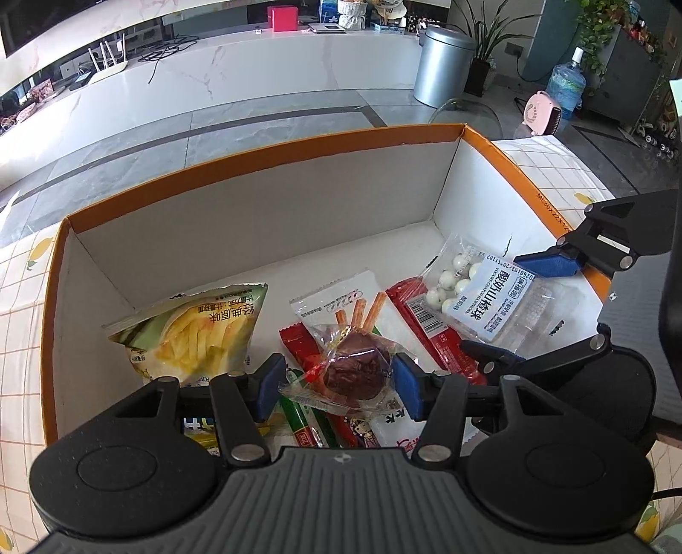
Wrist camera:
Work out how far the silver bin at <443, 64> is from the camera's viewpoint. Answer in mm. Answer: Around 1115 mm.
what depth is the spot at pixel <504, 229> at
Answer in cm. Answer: That's 20.9 cm.
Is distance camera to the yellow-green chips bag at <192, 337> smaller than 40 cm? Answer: Yep
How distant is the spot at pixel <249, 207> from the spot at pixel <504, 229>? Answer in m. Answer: Somewhere around 0.179 m.
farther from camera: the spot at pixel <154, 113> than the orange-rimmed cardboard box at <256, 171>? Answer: Yep
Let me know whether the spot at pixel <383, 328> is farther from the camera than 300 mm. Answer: Nope
